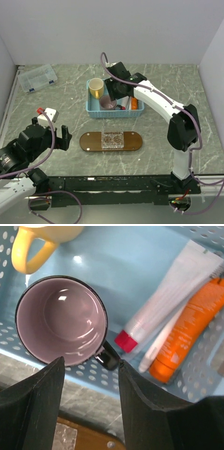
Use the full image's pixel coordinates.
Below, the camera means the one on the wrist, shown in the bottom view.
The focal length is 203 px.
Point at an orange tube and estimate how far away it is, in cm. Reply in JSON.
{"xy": [190, 326], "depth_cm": 25.1}
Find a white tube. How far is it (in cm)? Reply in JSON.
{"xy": [171, 296], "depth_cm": 24.4}
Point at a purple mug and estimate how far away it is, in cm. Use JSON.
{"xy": [60, 319], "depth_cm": 27.4}
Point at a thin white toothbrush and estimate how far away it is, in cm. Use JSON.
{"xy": [152, 356], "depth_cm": 27.8}
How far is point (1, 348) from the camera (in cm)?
20.8
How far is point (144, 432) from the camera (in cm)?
6.2
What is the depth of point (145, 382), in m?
0.097
